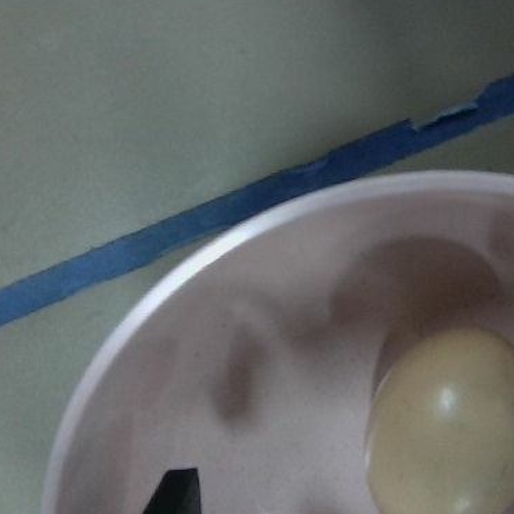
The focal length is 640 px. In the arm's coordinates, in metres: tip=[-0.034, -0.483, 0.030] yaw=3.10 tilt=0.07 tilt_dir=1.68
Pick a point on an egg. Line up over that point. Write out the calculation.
Egg: at (455, 411)
Where the gripper would land: (390, 483)
Offset right in the image ~ 0.015 m
Offset up in the image ~ 0.021 m
Image right, in the arm's axes = (cos(yaw), sin(yaw)) = (cos(3.10), sin(3.10)) = (-0.999, 0.042)
Image up, in the arm's axes = (-sin(yaw), cos(yaw)) = (-0.042, -0.999)
Move = offset right * image right + offset up * image up = 0.015 * (-0.999, 0.042) + 0.021 * (-0.042, -0.999) = (-0.016, -0.020) m
Target = tip + move = (-0.034, -0.483) + (-0.016, -0.020) = (-0.050, -0.503) m
Length of the move = sqrt((-0.016)**2 + (-0.020)**2) = 0.026 m
Lined up before moving (within 0.02 m)? 0.026 >= 0.02, so no
